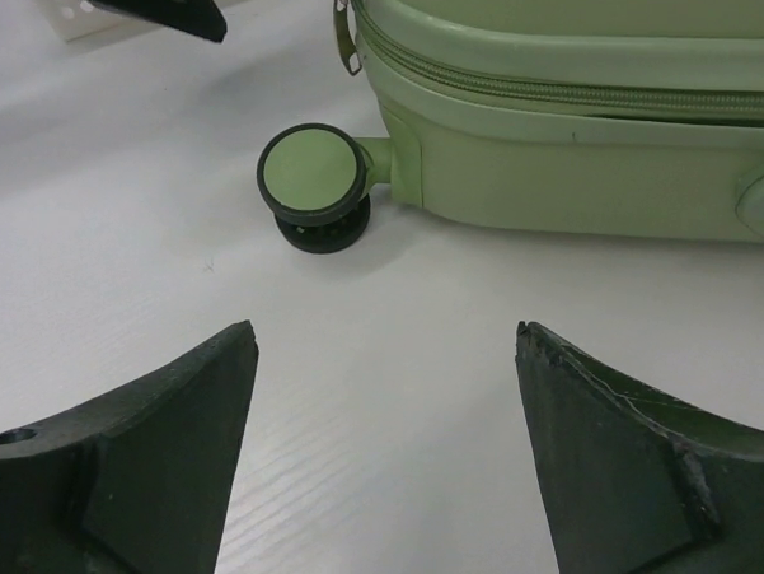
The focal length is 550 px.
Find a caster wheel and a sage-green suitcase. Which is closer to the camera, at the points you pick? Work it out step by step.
Caster wheel: pixel (312, 163), depth ~ 27.5 cm
Sage-green suitcase: pixel (641, 99), depth ~ 20.1 cm
Depths: 20.1 < 27.5
Closer: sage-green suitcase
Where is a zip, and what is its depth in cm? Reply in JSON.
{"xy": [754, 106], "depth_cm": 19.7}
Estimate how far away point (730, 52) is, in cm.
18.3
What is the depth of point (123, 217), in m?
0.33
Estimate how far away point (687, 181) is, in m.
0.24
